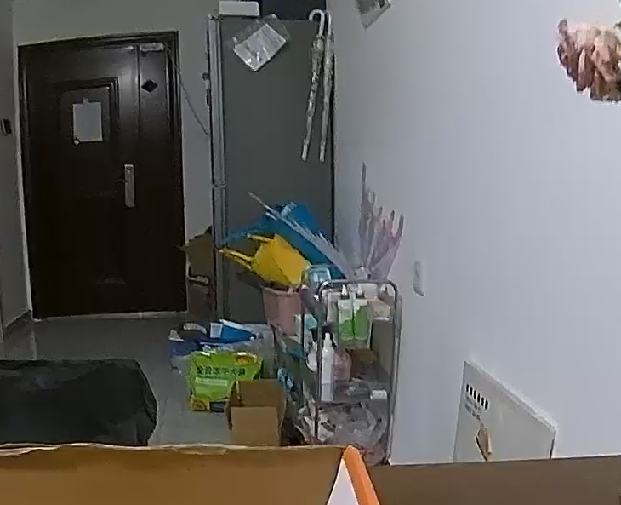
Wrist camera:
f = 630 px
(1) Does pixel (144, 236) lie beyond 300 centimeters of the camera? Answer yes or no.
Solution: yes
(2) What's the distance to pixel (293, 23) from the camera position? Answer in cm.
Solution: Estimated at 287.5 centimeters.
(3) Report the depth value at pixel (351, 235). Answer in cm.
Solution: The camera is 262.6 centimeters from pixel (351, 235).
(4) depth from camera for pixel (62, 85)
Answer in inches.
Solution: Looks like 171.8 inches.
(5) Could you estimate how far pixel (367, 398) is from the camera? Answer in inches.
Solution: The depth is 79.6 inches.
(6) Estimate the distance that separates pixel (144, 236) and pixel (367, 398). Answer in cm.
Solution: I'd say 298.4 centimeters.
